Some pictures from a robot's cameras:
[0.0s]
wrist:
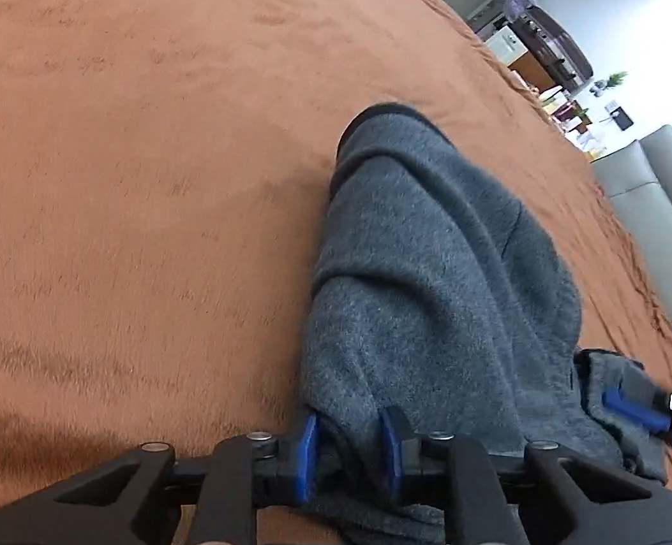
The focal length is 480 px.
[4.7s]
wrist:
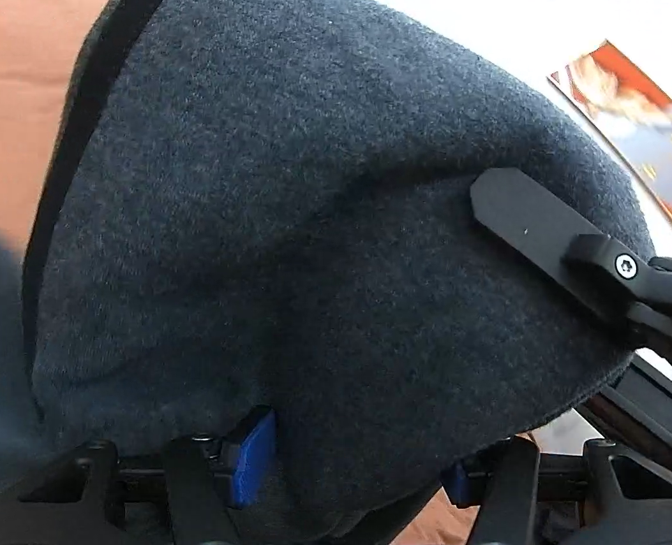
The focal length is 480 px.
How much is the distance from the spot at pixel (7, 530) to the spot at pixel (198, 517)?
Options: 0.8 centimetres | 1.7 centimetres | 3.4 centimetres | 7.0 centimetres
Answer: 3.4 centimetres
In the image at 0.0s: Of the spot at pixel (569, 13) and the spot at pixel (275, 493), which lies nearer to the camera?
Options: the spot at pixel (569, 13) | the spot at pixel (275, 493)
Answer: the spot at pixel (275, 493)
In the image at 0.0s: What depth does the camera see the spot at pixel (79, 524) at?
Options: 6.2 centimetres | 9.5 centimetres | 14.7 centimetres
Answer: 6.2 centimetres
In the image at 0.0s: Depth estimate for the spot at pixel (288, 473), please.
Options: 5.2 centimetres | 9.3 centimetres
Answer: 9.3 centimetres
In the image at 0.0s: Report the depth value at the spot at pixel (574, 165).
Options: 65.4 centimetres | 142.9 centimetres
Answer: 142.9 centimetres
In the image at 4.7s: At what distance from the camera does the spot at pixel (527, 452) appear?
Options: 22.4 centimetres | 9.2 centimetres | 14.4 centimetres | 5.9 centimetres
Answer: 9.2 centimetres
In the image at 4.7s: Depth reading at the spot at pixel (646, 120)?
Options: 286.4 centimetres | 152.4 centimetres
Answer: 152.4 centimetres
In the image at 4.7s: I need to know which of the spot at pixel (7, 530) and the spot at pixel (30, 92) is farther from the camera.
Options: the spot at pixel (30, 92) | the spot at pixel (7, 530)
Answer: the spot at pixel (30, 92)
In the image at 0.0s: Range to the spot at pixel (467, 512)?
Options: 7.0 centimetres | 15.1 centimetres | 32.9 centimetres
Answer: 7.0 centimetres
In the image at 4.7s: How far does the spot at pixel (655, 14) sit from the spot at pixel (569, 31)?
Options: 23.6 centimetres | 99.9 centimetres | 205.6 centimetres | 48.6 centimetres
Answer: 48.6 centimetres
